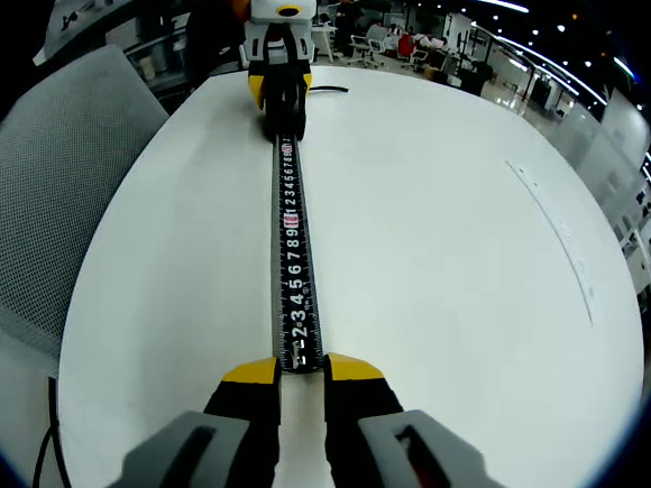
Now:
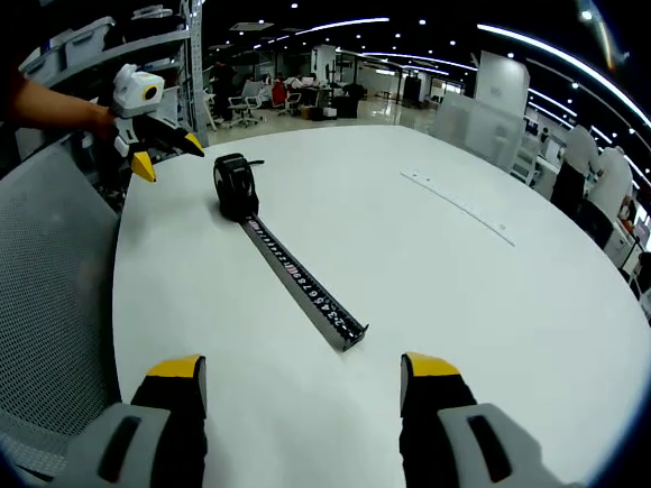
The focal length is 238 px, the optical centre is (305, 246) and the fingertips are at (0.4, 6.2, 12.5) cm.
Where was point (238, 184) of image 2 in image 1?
[280, 93]
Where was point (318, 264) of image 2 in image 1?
[339, 232]
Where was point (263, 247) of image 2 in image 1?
[276, 178]
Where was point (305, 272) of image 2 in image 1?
[306, 232]
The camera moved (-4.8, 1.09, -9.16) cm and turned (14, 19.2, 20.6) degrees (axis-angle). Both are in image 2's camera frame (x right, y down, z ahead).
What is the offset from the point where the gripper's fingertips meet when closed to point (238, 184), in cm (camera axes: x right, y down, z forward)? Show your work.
Same point in image 1: (280, 93)
Lens distortion: significant, but it mostly cancels in the depth
Corrected for the turn = (280, 93) rotated by (-14, -19.2, -20.6) degrees = (157, 183)
Parallax in x = 157 - 238 = -81 px
Pixels from centre = 157 - 305 = -148 px
Depth = (focal length * move right - pixels from centre * move ahead) / parallax = (238 * (-4.8) - (-148) * (-9.16)) / (-81) = (-1142.4 - 1355.68) / (-81) = -2498.08 / (-81) = 30.8 cm
Right of the camera: about -9.2 cm
Down from the camera: about -8.4 cm
From the fingertips = (right, down, depth) - fingertips = (-9.2, -8.4, 30.8) - (0.4, 6.2, 12.5) = (-9.6, -14.6, 18.3) cm
Is that point where the fingertips would close? no
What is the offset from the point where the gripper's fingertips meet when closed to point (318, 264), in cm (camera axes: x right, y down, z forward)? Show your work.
Same point in image 1: (339, 232)
Lens distortion: small
Corrected for the turn = (339, 232) rotated by (-14, -19.2, -20.6) degrees = (263, 293)
Parallax in x = 263 - 318 = -55 px
Pixels from centre = 263 - 305 = -42 px
Depth = (focal length * move right - pixels from centre * move ahead) / parallax = (238 * (-4.8) - (-42) * (-9.16)) / (-55) = (-1142.4 - 384.72) / (-55) = -1527.12 / (-55) = 27.8 cm
Right of the camera = (x - centre x) * depth / focal length = (318 - 305) * 27.8 / 238 = 1.5 cm
Down from the camera = (y - centre y) * depth / focal length = (264 - 246) * 27.8 / 238 = 2.1 cm
From the fingertips = (right, down, depth) - fingertips = (1.5, 2.1, 27.8) - (0.4, 6.2, 12.5) = (1.1, -4.1, 15.3) cm
Is that point where the fingertips would close? no
